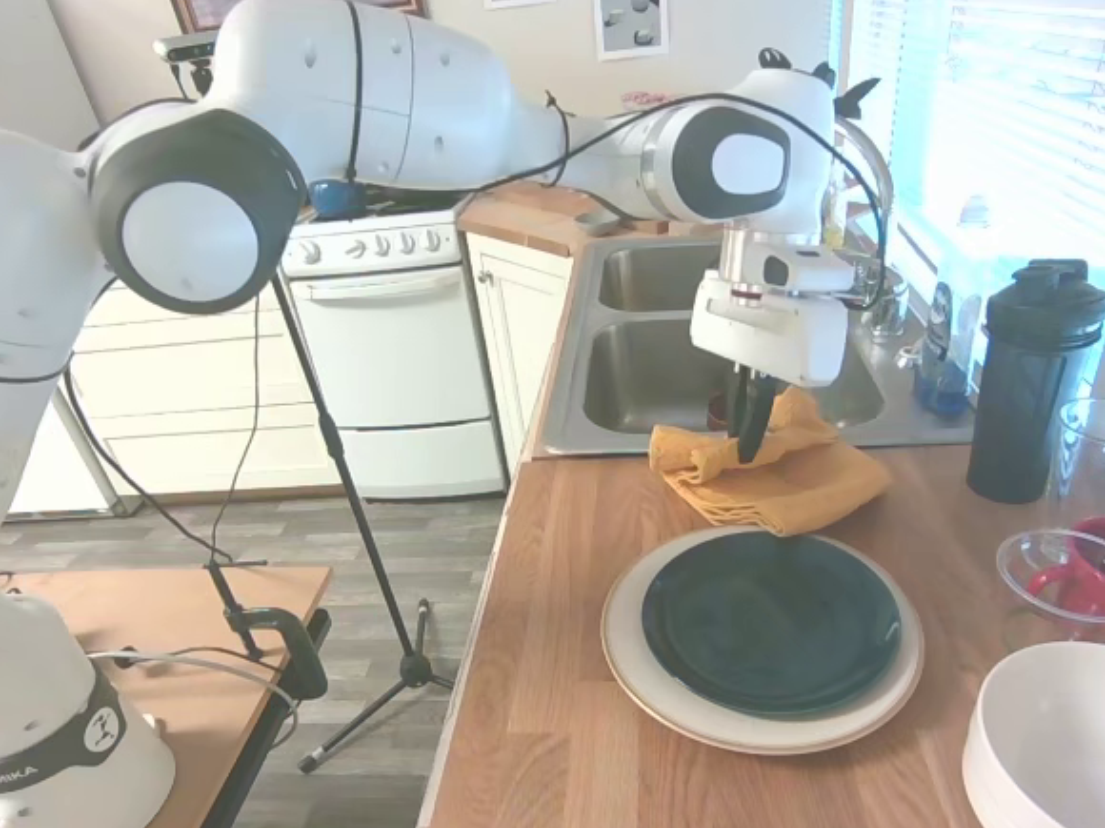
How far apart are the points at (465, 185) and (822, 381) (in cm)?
33.2
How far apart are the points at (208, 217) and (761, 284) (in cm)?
43.7
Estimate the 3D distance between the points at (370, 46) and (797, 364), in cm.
40.3
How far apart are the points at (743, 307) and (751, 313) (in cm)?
1.4
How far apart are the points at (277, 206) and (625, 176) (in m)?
0.32
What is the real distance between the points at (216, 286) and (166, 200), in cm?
5.1
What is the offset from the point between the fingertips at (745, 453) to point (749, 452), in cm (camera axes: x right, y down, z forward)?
0.2, -0.2, -0.9
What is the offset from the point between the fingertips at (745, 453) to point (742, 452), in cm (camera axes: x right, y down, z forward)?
-0.7, -0.2, -1.3
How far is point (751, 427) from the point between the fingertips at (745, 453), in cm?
3.6
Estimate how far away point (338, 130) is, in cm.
45.8
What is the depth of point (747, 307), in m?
0.70
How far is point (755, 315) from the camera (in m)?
0.69
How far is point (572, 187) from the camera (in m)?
0.67
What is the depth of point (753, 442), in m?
0.73
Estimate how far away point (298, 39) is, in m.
0.43
